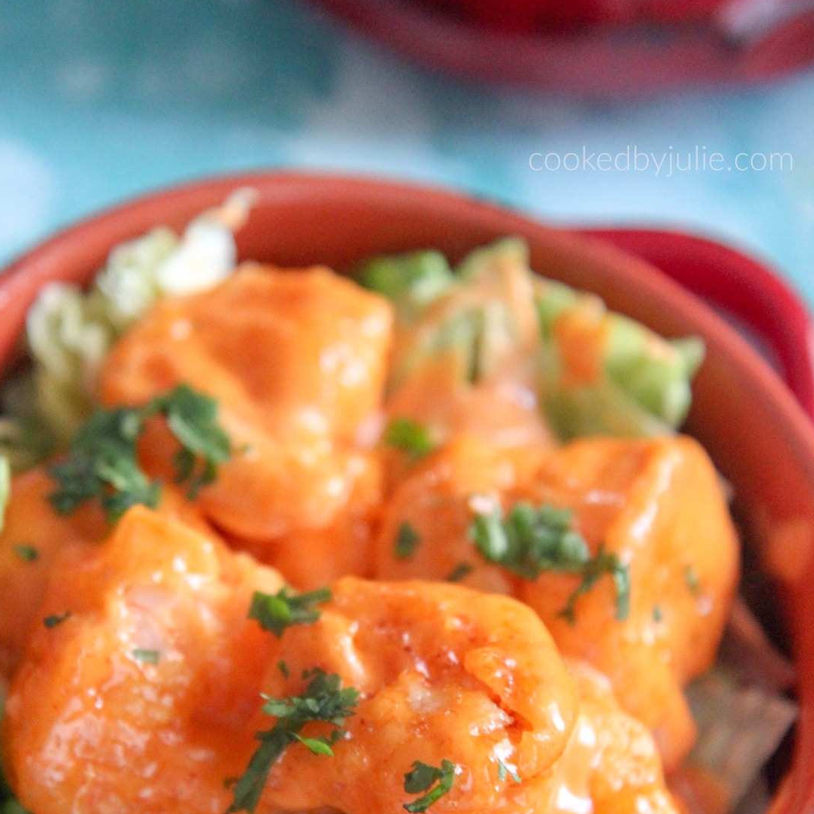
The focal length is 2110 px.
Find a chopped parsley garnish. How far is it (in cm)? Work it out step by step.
Position in the image: (120, 453)
Edge pixels: (50, 496), (216, 422)
Apparent span = sqrt((216 - 50)^2 + (496 - 422)^2) = 182 px
Real span: about 2.6 cm
Distance = focal length * real span / apparent span = 2110 * 2.6 / 182 = 30.1 cm
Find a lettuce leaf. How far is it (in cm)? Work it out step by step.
Position in the image: (118, 307)
Edge pixels: (20, 397), (246, 190)
Apparent span = sqrt((246 - 20)^2 + (397 - 190)^2) = 306 px
Real span: about 4.7 cm
Distance = focal length * real span / apparent span = 2110 * 4.7 / 306 = 32.4 cm
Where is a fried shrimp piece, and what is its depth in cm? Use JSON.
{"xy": [144, 709], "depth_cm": 26.9}
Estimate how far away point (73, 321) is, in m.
0.32
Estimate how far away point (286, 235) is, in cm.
34.2
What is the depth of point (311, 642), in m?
0.27
